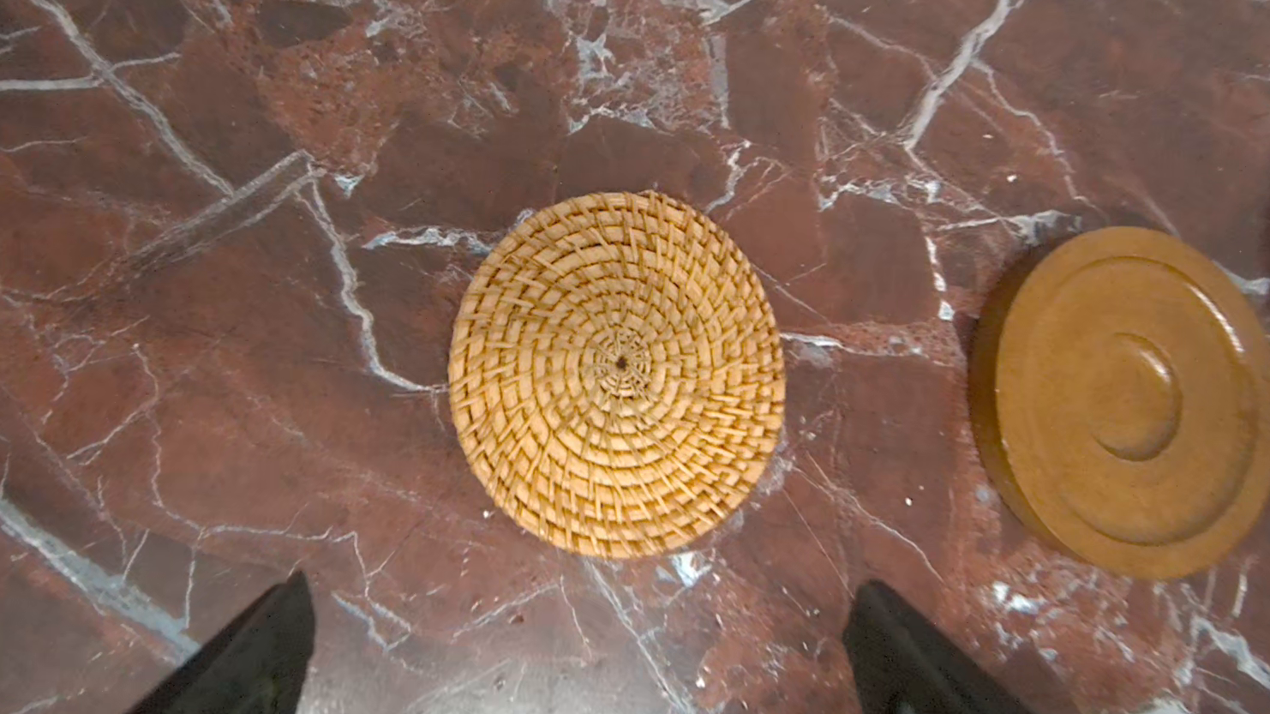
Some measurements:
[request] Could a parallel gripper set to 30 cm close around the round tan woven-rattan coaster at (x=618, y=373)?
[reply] Yes.
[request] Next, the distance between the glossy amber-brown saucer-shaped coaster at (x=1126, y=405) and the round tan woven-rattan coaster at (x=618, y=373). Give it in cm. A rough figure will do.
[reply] 18
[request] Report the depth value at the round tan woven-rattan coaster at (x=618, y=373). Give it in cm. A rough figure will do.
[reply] 18
